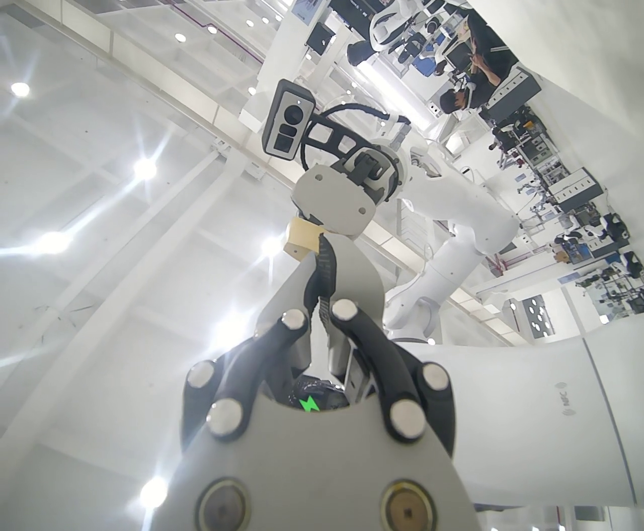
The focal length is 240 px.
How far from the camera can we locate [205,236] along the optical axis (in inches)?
174.49

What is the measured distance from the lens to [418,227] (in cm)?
605.9

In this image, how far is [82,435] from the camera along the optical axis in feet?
9.269

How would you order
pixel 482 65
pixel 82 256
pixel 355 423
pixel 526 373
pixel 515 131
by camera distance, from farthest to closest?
pixel 515 131 → pixel 82 256 → pixel 482 65 → pixel 526 373 → pixel 355 423

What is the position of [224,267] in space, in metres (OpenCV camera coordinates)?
(-1.833, 0.247, 4.511)

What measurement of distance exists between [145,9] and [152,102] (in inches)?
84.02

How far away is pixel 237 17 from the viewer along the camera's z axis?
5506mm

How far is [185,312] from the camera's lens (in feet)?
13.109

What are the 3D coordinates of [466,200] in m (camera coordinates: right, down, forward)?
(0.251, -0.094, 0.415)

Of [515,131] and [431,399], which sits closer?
[431,399]

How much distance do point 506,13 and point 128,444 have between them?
16.555 ft

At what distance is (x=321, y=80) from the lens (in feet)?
19.402

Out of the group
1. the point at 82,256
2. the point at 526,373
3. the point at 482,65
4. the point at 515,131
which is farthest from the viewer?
the point at 515,131

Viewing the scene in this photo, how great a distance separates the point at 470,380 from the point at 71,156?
210.40 inches

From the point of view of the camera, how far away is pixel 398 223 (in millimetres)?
5959

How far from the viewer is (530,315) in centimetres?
595.4

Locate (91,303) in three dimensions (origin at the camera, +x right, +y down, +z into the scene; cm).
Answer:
(-336.1, 72.1, 329.2)

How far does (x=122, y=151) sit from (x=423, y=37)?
498.7 centimetres

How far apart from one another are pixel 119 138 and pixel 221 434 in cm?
549.5

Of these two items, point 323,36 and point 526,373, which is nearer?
point 526,373

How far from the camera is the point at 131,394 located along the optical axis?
325.3 cm

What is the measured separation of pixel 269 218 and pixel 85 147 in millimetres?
3236

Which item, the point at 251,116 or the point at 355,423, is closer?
the point at 355,423
